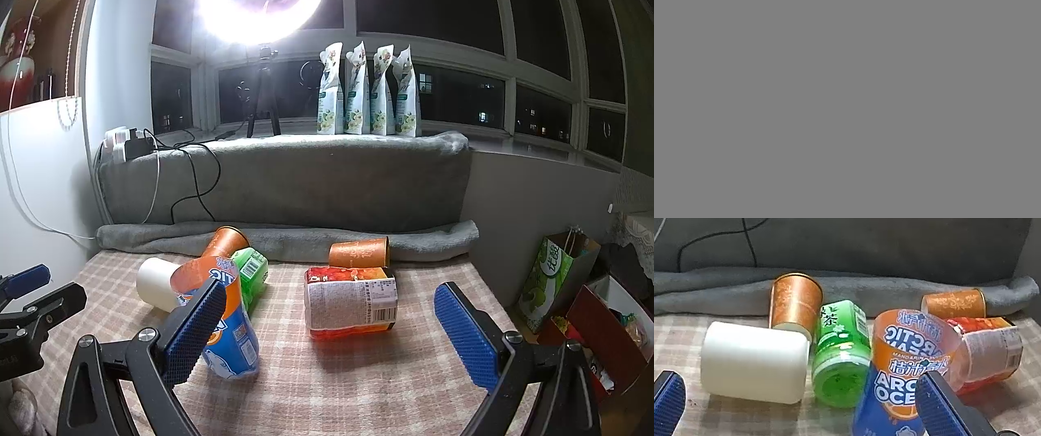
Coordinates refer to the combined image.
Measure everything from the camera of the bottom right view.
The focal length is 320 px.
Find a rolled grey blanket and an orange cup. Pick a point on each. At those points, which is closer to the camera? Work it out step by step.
Rolled grey blanket: at (703, 295), depth ≈ 42.6 cm
Orange cup: at (795, 302), depth ≈ 37.3 cm
Compare the depths: 37.3 < 42.6
Answer: orange cup
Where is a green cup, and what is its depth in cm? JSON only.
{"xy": [840, 357], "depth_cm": 28.8}
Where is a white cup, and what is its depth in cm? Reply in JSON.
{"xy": [755, 370], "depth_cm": 27.3}
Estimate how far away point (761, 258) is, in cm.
45.6
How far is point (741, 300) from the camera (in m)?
0.429
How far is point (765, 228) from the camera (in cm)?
43.6
